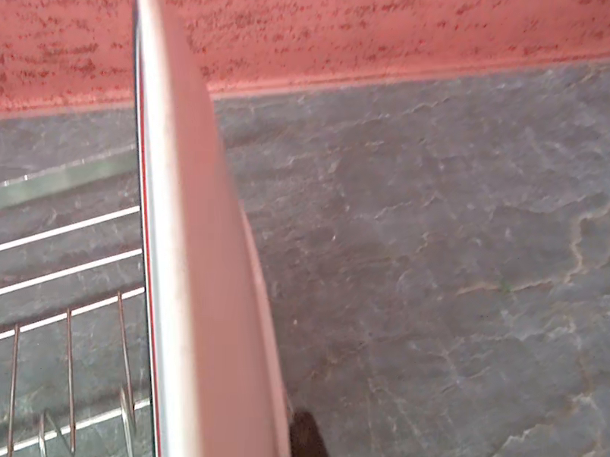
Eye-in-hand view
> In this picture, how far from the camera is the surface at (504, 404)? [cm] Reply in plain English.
Approximately 29.4 centimeters.
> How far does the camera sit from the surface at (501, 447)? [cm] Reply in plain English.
Maybe 28.3 centimeters.
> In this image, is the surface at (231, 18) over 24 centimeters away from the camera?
Yes.
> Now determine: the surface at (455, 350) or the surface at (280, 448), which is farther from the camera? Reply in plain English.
The surface at (455, 350), I'd say.
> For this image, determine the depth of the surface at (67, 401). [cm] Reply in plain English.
Its depth is about 29.1 centimeters.
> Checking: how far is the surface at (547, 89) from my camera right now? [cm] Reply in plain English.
It's 42.5 centimeters away.
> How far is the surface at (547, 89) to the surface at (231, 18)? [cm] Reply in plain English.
It comes to 26.2 centimeters.
